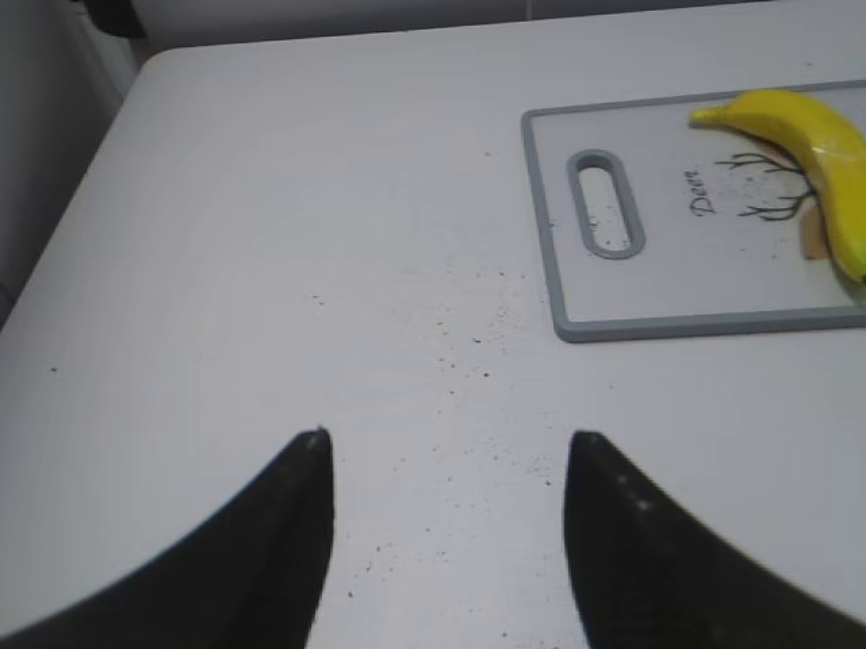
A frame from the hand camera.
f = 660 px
[request] In order to align with the cutting board near (690, 249), should the arm translate left or right?
[A] right [B] left
[reply] [A]
[request] How far off is the banana near (794, 121) from the hand's fingertips?
[A] 23 centimetres [B] 44 centimetres
[reply] [B]
[request] How much farther forward along the approach axis is the cutting board near (690, 249) than the fingertips?
[A] 53 centimetres [B] 31 centimetres
[reply] [B]
